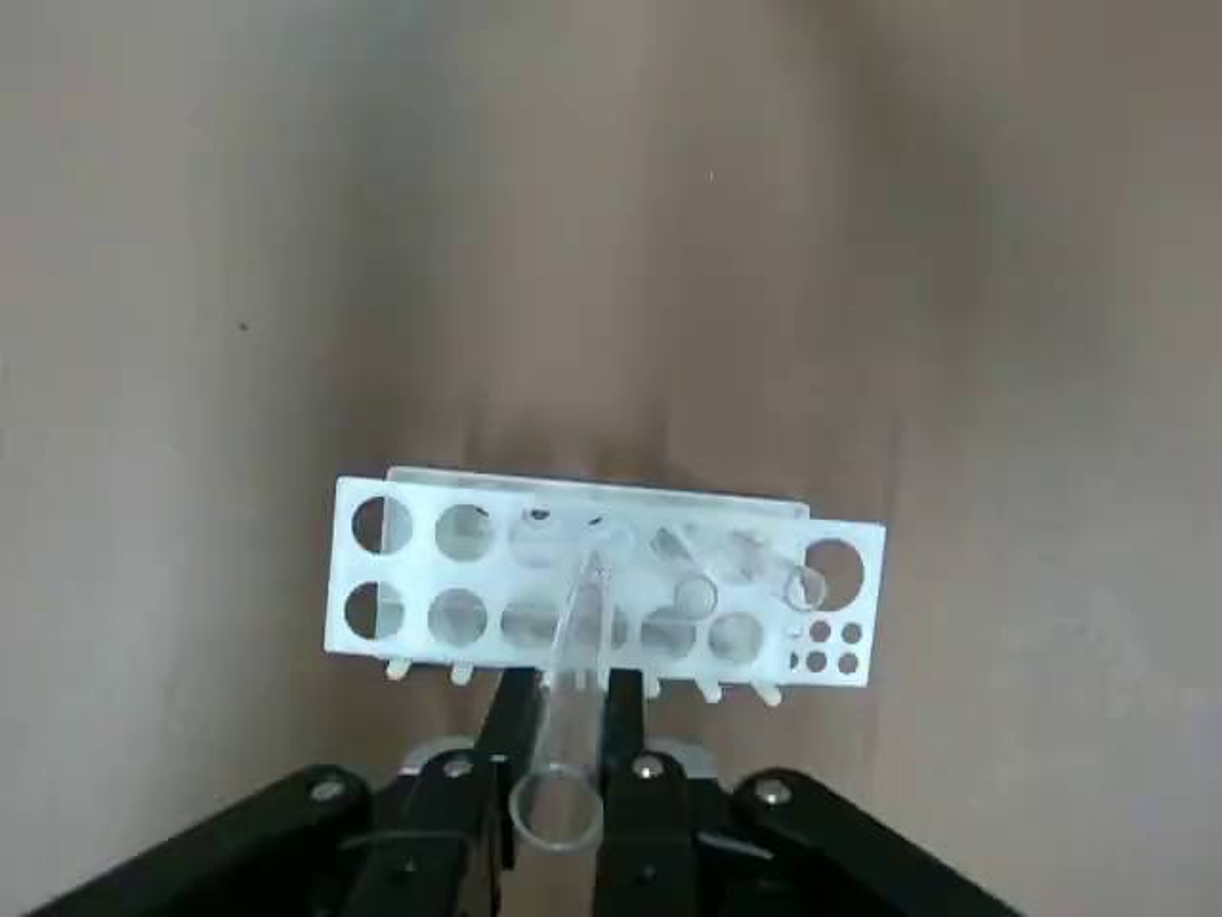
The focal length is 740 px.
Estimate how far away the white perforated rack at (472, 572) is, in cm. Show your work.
Actual size ≈ 22.1 cm
Edge pixels: (332, 566), (876, 614)
Size in pixels = √((876 − 332)² + (614 − 566)²) = 546 px
Distance = focal length × actual size / size in pixels = 740 × 22.1 / 546 = 30.0 cm
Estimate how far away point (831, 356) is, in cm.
39.8
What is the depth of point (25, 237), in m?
0.358
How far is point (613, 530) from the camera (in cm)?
26.5
